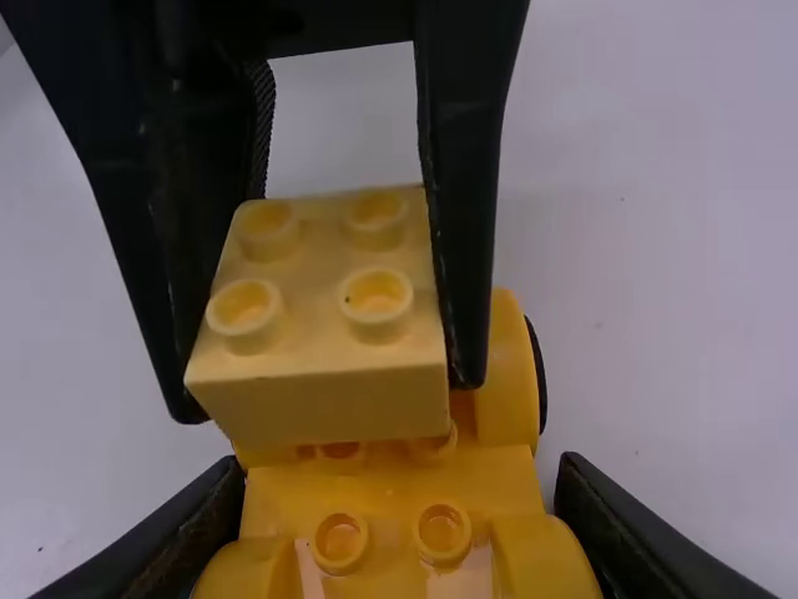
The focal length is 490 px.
shift to point the jaws at the pale block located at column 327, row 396 - left: 0.010 meters, then up: 0.034 meters
